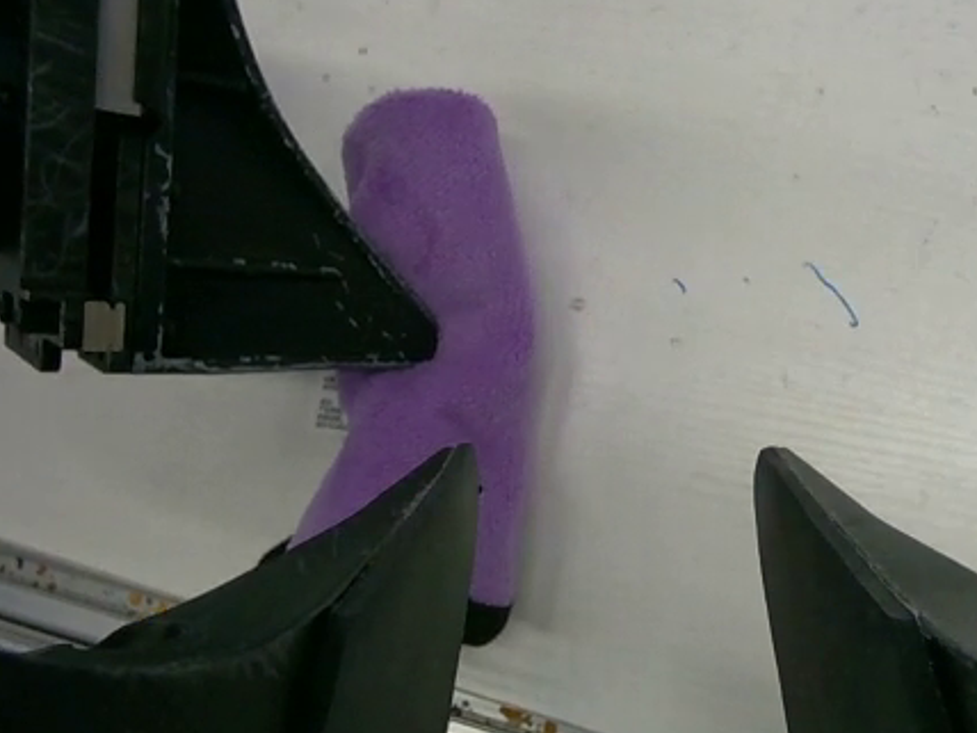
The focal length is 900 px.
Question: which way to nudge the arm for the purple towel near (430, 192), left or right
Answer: left

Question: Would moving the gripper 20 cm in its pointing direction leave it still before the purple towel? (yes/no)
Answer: No

